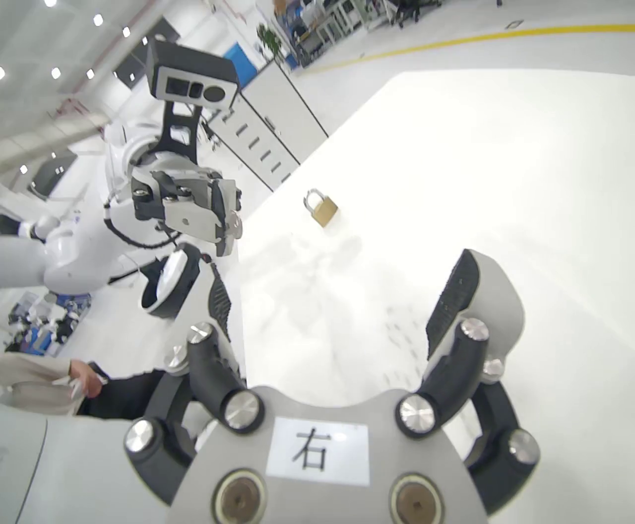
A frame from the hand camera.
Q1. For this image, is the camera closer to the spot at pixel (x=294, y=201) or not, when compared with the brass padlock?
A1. No

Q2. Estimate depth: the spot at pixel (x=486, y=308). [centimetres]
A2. 7.5cm

